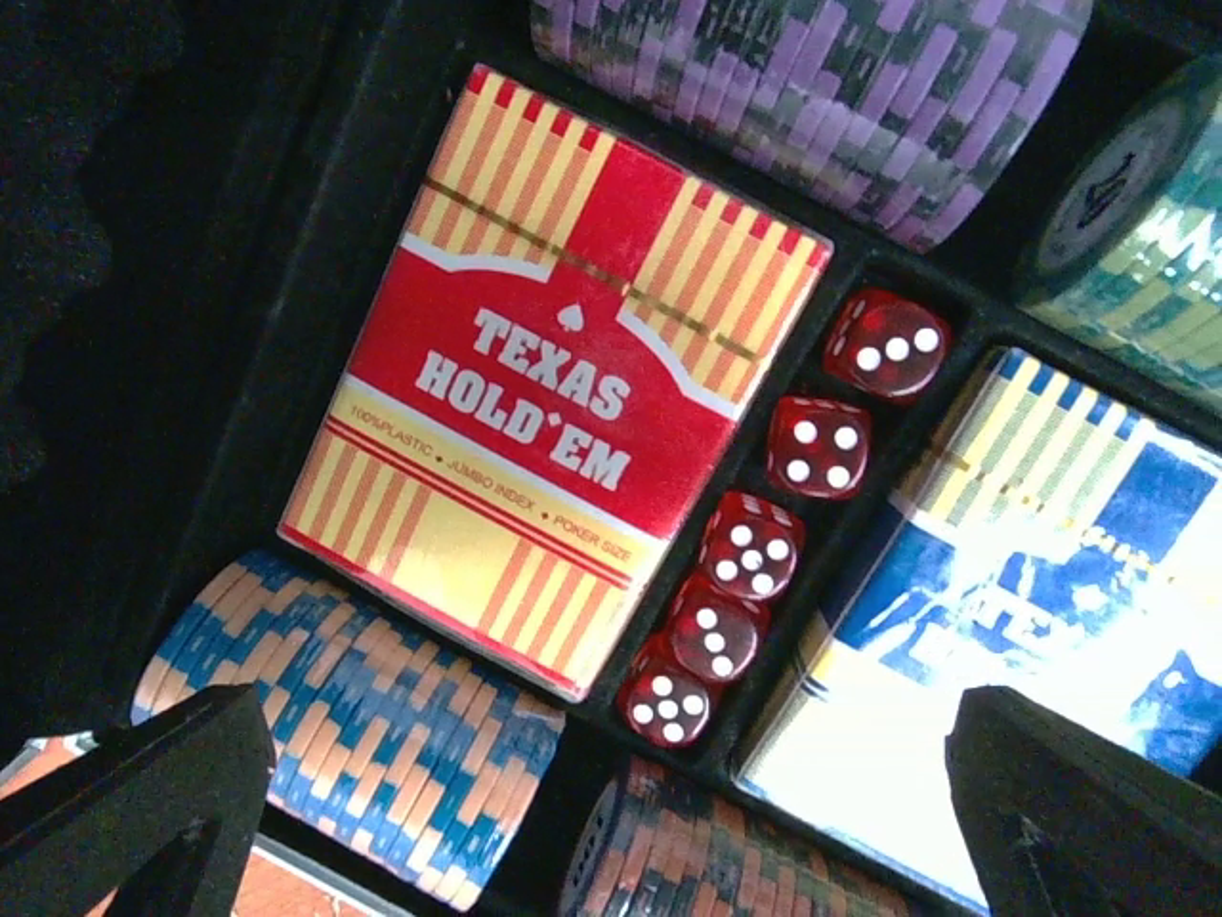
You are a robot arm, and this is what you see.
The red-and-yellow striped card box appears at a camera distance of 12.4 cm.
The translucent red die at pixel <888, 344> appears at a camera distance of 12.4 cm.
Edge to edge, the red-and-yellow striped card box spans 6.4 cm.
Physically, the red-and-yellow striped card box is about 9.0 cm in length.
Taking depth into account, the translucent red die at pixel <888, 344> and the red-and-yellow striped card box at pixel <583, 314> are 5.1 cm apart.
